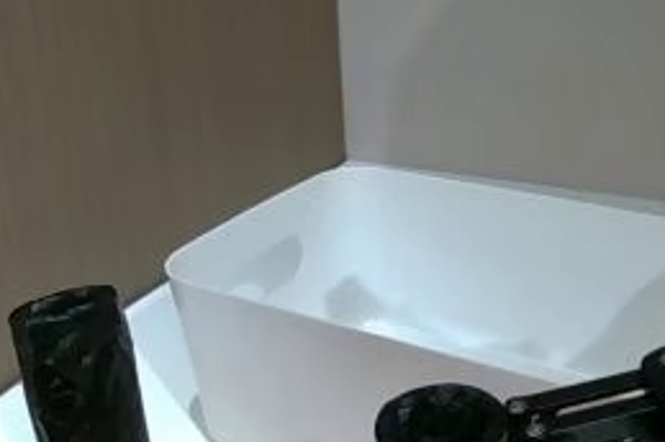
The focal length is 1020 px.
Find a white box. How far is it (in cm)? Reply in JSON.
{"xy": [368, 283], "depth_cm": 71.1}
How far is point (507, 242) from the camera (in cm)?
66.0
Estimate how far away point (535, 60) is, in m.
0.932
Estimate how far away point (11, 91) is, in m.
0.640
